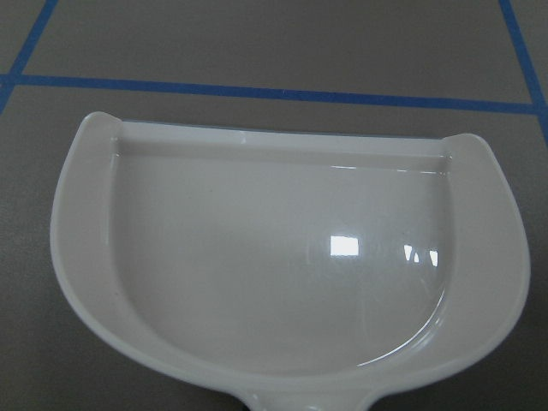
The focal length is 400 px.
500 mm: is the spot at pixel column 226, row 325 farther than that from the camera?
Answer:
no
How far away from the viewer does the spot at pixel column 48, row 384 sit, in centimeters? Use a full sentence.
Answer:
Along the camera's viewing axis, the spot at pixel column 48, row 384 is 20.1 cm out.
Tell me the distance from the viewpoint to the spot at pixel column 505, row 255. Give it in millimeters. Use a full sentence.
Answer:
The camera sees the spot at pixel column 505, row 255 at a depth of 210 mm.
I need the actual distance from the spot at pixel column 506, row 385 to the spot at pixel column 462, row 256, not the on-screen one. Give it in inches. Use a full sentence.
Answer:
The distance separating the spot at pixel column 506, row 385 and the spot at pixel column 462, row 256 is roughly 2.7 in.
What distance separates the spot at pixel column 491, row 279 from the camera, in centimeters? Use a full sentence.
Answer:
The range from the camera to the spot at pixel column 491, row 279 is 20.6 cm.
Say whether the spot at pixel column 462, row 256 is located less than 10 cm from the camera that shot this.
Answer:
no
